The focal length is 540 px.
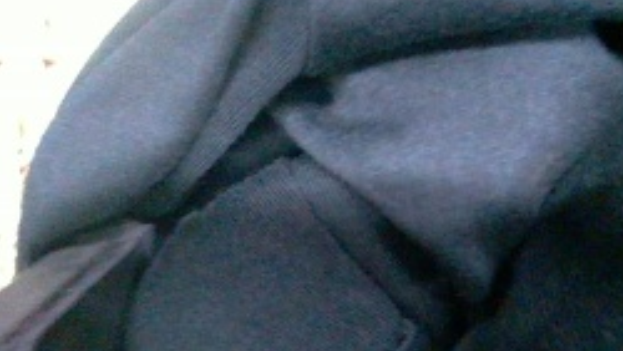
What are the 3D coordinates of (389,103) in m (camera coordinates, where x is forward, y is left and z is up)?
(0.080, -0.012, 0.010)

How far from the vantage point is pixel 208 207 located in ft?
0.28

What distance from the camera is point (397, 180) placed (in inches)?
3.00

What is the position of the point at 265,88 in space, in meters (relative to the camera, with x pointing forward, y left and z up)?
(0.083, 0.007, 0.013)

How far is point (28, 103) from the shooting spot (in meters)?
0.13

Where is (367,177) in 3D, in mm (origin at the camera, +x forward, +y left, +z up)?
(78, -8, 0)

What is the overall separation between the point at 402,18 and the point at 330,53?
1.1 cm

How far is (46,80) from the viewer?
0.13 m

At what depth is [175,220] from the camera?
8.7 cm

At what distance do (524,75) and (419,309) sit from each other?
0.124 ft

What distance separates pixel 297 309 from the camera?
0.272ft

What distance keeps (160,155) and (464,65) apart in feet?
0.15

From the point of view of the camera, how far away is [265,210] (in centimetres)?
8.5

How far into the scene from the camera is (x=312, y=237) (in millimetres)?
83

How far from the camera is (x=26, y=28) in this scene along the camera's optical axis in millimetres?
128

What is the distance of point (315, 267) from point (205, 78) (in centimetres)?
3.2

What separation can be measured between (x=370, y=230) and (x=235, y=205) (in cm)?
2.1

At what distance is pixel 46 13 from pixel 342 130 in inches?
3.29
